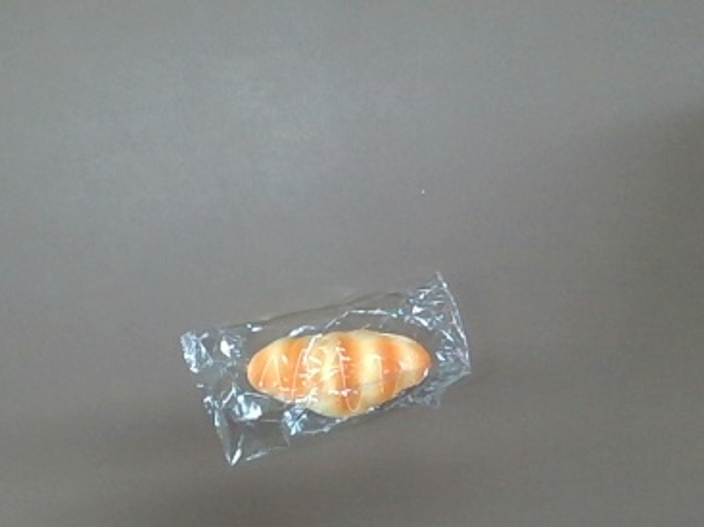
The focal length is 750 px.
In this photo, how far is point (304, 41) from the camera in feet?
1.785

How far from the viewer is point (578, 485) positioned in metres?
0.573

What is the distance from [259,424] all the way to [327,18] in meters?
0.295

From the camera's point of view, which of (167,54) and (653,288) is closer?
(167,54)

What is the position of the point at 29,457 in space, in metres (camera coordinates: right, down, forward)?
(-0.243, 0.145, 0.529)

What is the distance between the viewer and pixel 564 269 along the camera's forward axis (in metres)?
0.570

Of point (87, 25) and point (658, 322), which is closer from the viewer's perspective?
point (87, 25)

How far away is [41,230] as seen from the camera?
1.732 feet

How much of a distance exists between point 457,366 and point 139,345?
0.777 ft

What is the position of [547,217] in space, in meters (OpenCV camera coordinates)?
(0.142, -0.032, 0.568)

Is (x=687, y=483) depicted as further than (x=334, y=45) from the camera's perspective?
Yes

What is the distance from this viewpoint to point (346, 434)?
21.71 inches

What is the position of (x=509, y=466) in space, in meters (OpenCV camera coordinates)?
(0.119, 0.155, 0.567)

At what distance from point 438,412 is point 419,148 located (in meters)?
0.196

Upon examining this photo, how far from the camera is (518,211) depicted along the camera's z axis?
0.565 meters

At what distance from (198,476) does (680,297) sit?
1.265ft

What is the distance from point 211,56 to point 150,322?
19.6 cm

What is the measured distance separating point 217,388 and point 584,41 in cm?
36.2

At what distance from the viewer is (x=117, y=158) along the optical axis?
532 mm

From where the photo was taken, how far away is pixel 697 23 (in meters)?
0.573

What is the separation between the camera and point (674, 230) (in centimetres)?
57.9
